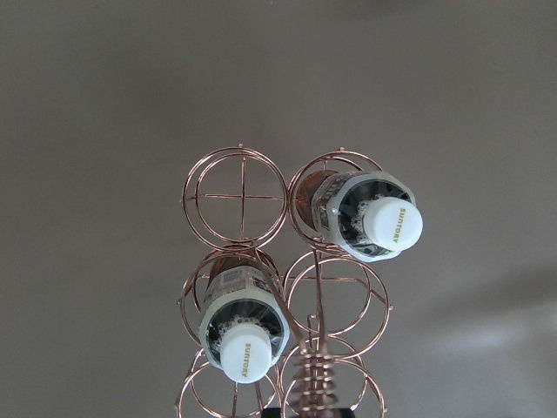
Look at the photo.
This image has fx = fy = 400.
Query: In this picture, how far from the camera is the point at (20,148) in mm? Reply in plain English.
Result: The depth is 484 mm.
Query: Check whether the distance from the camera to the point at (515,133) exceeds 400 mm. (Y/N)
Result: Y
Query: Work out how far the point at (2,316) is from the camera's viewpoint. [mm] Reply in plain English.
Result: Its depth is about 542 mm.
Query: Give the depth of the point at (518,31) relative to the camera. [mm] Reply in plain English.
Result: The depth is 480 mm.
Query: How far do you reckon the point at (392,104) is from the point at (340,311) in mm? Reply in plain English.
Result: The distance is about 286 mm.
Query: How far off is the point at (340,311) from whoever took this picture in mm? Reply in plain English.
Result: 570 mm or so.
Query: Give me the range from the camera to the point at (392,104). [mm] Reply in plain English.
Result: It's 496 mm away.
